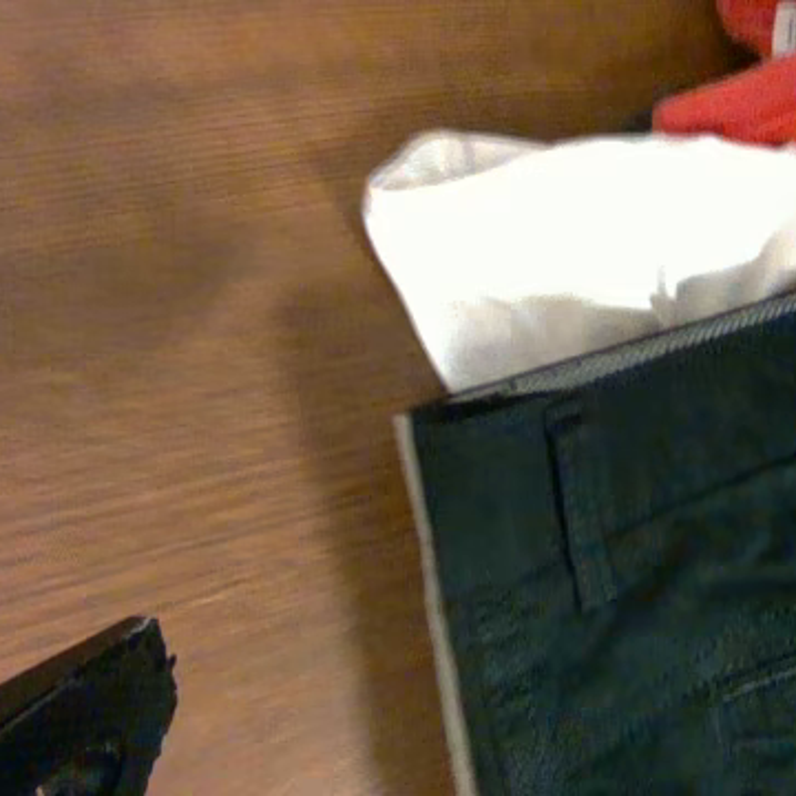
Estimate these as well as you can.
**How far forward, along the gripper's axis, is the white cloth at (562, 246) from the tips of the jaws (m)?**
Around 0.144 metres to go.

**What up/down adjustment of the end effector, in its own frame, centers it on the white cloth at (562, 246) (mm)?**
It's 22 millimetres up.

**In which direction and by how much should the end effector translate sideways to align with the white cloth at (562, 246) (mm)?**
17 millimetres to the right.

